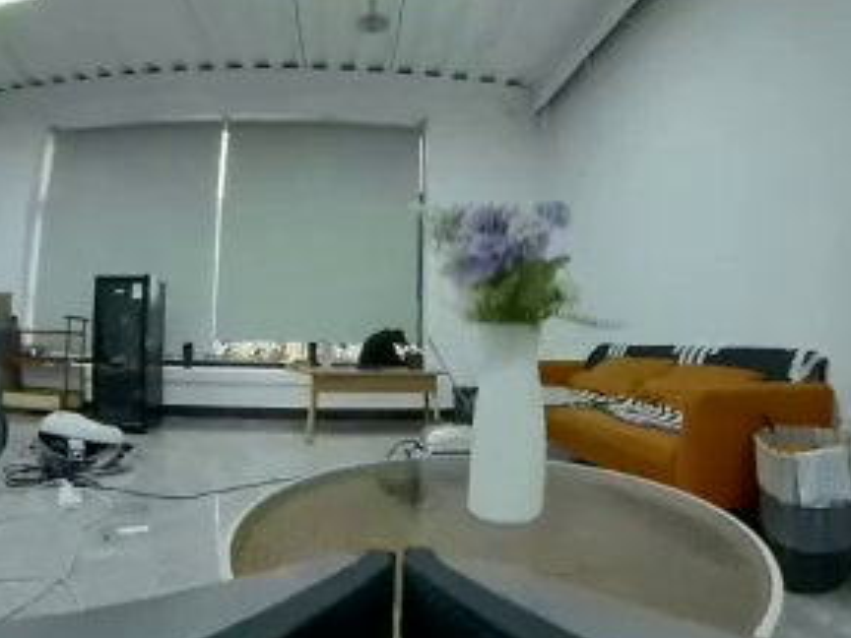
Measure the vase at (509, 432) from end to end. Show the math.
Physical span: about 22.7 cm
Edge pixels: (504, 522), (517, 327)
Span in the image = sqrt((517 - 504)^2 + (522 - 327)^2) = 195 px
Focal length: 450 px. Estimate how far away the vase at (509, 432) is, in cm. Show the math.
Distance from the camera = focal length * physical span / span in the image = 450 * 22.7 / 195 = 52.4 cm
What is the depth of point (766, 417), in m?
1.177
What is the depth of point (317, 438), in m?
2.880
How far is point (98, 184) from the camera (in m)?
3.355
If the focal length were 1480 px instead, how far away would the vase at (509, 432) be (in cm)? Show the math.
Distance from the camera = focal length * physical span / span in the image = 1480 * 22.7 / 195 = 172.3 cm
